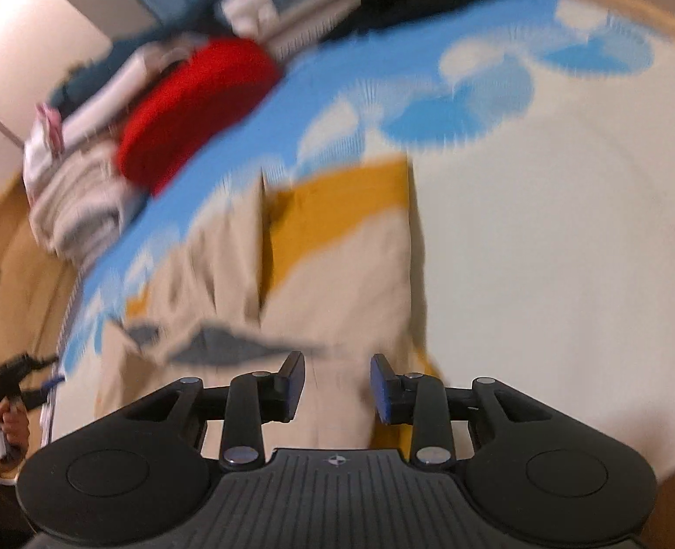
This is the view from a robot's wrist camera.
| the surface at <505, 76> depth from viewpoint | 360 millimeters |
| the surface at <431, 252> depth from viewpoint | 290 millimeters |
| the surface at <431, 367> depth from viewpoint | 237 millimeters |
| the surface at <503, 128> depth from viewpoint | 315 millimeters |
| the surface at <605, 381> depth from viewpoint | 156 millimeters |
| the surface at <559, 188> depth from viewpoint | 244 millimeters |
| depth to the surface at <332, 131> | 504 millimeters |
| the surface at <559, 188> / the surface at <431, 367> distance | 203 millimeters |
